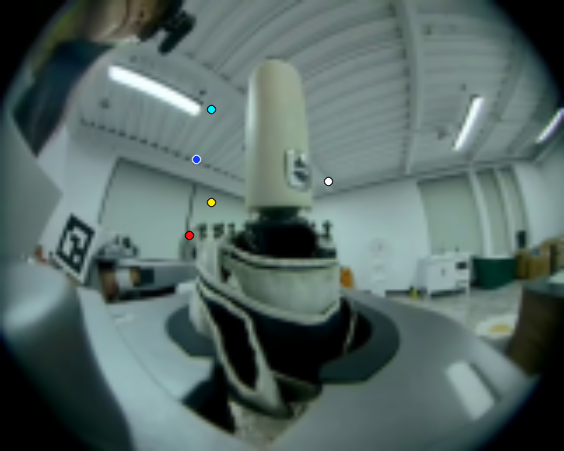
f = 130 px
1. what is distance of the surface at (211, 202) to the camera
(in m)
2.88 m
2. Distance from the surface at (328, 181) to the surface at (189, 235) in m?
3.07 m
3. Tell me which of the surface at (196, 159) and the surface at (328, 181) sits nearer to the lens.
the surface at (196, 159)
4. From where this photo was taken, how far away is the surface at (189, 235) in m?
1.91 m
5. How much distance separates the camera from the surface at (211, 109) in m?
1.31 m
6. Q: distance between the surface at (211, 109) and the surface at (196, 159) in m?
1.32 m
